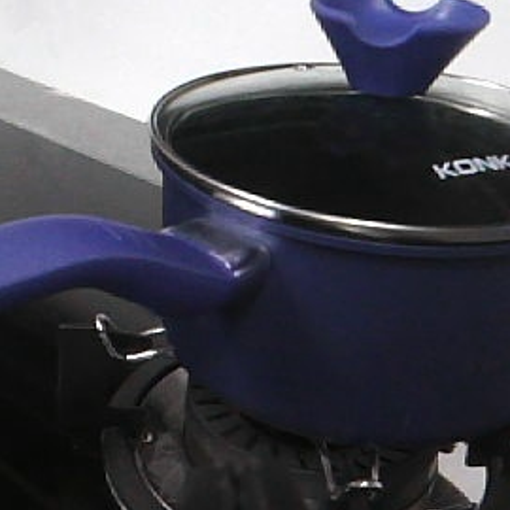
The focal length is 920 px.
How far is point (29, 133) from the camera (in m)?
0.72
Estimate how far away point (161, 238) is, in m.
0.27
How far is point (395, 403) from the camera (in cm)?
29.6
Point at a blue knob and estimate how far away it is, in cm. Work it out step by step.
Location: (393, 50)
Edges: (329, 41), (469, 41)
Size in the image = 469 - 329 = 140 px
Physical size ≈ 4.8 cm
Depth = focal length × physical size / size in the image = 920 × 4.8 / 140 = 31.5 cm
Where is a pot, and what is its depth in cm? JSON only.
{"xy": [359, 271], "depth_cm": 27.7}
